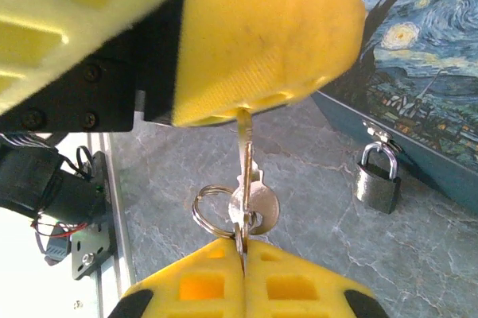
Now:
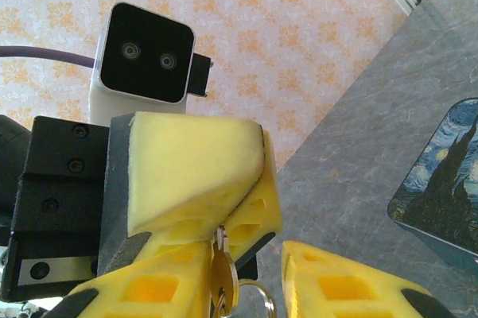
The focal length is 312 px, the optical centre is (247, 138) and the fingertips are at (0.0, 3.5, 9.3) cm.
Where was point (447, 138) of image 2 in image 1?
[370, 1]
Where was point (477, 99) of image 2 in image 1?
out of view
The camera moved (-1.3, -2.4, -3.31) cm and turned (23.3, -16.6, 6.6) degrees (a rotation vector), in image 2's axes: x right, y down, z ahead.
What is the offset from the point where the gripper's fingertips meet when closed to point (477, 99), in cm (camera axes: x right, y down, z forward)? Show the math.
Same point in image 1: out of view, so can't triangulate
Depth by eye ≈ 26.0 cm
Right of the camera ≈ 19.4 cm
Down from the camera ≈ -3.3 cm
From the fingertips = (right, down, depth) - fingertips = (19.4, -3.3, 26.0) - (0.0, 3.5, 9.3) = (19.4, -6.8, 16.7) cm
Is that point where the fingertips would close? no
